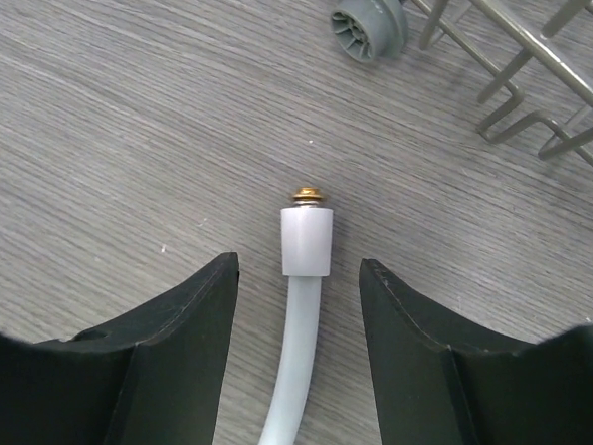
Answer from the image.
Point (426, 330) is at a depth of 8.0 centimeters.
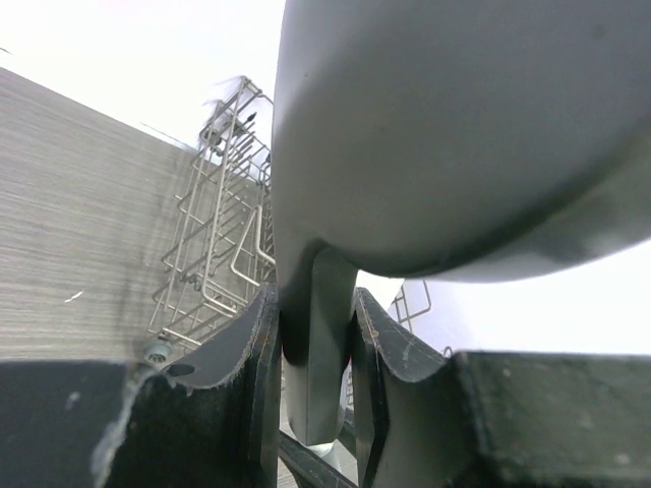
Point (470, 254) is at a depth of 7.3 centimeters.
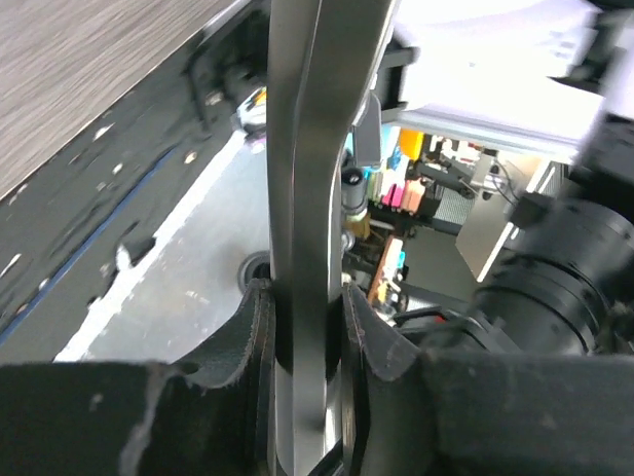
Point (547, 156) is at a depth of 64.9 centimeters.
